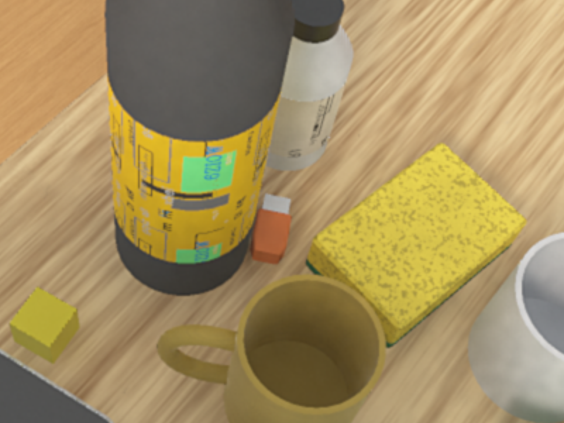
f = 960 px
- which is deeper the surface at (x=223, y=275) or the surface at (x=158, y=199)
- The surface at (x=223, y=275) is farther.
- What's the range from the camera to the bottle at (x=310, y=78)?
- Around 50.4 centimetres.
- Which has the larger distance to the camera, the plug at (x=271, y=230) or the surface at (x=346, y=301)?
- I think the plug at (x=271, y=230).
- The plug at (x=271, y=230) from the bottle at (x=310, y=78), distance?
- Best guess: 8.8 centimetres.
